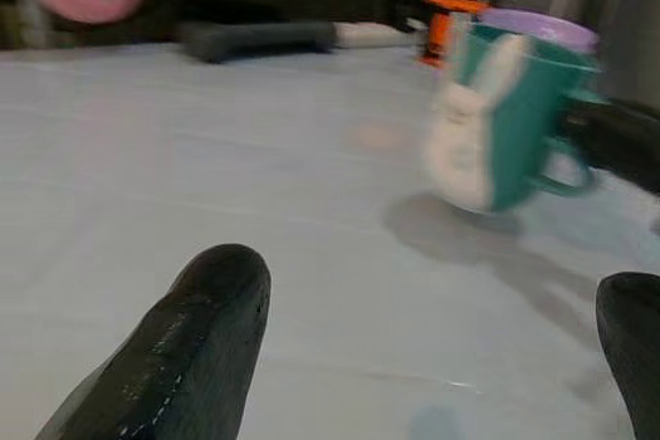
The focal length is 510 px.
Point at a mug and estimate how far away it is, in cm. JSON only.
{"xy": [512, 82], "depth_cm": 28.0}
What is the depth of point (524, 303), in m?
0.270
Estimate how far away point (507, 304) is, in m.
0.267
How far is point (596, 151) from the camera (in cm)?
26.0
